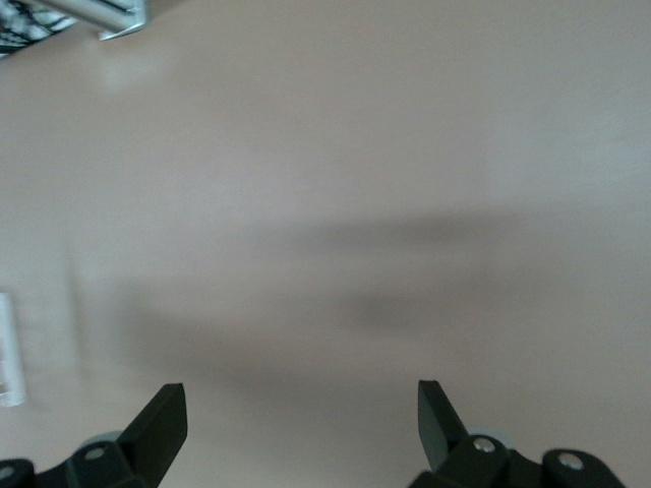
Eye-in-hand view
Question: Hey, which is nearer the camera, the spot at pixel (263,448) or the spot at pixel (436,74)?
1: the spot at pixel (436,74)
2: the spot at pixel (263,448)
Answer: 1

Question: The spot at pixel (140,336) — depth?
1: 239 centimetres
2: 478 centimetres
3: 119 centimetres
4: 60 centimetres
Answer: 4

Question: How far is the spot at pixel (34,193) from where the picture was taken?
1: 33 centimetres
2: 143 centimetres
3: 69 centimetres
Answer: 3

Question: Q: distance between the spot at pixel (263,448) and the spot at pixel (436,74)?
1: 156 centimetres
2: 49 centimetres
3: 87 centimetres
Answer: 2

